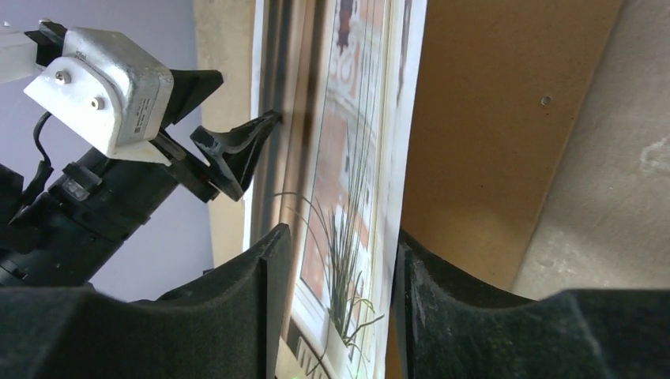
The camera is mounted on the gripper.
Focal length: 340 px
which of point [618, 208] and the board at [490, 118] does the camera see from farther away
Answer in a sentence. Between point [618, 208] and the board at [490, 118], the one lying at greater depth is the board at [490, 118].
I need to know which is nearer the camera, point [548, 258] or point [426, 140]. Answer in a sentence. For point [548, 258] versus point [426, 140], closer to the camera is point [548, 258].
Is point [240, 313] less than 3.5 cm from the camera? No.
